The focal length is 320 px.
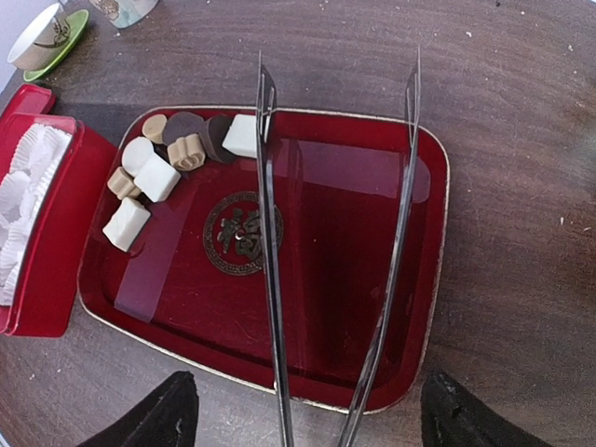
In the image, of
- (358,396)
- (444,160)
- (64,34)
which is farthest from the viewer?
(64,34)

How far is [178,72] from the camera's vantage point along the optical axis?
0.262 metres

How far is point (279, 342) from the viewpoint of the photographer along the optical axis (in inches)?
5.60

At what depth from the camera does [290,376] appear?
0.537ft

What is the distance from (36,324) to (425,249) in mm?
285

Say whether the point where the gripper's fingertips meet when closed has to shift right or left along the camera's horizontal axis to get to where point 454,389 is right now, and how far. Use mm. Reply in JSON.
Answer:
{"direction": "right", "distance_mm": 41}

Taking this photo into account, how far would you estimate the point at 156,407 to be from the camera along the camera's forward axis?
0.221 ft

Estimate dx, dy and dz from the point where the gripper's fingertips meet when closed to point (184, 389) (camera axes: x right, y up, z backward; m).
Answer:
(-0.038, 0.002, 0.008)

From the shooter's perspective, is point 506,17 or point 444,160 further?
point 506,17

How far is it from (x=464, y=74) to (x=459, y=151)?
0.239 feet

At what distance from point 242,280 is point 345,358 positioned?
0.254 feet

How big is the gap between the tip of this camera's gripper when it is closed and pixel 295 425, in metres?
0.094

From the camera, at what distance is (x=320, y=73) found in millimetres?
227

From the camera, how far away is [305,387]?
15.4cm

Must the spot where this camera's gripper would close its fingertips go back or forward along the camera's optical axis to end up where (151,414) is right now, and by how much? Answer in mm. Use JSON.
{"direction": "back", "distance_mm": 28}

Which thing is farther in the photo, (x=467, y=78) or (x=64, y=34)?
(x=64, y=34)

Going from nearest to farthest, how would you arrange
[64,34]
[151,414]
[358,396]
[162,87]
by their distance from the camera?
[151,414], [358,396], [162,87], [64,34]

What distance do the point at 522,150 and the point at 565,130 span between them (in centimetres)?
5.1

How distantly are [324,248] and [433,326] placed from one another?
79mm

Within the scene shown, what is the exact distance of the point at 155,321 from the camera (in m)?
0.192

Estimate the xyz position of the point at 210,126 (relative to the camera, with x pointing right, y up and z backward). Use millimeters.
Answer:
(-59, 62, -193)

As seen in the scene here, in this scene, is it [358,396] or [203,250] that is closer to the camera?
[358,396]

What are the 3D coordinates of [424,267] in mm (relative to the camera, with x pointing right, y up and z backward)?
(68, -26, -168)

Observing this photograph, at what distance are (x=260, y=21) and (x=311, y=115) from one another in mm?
149

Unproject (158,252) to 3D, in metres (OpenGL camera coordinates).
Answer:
(-0.101, -0.022, -0.207)

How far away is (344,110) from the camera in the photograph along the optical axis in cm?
21.3

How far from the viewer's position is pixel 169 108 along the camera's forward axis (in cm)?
22.0
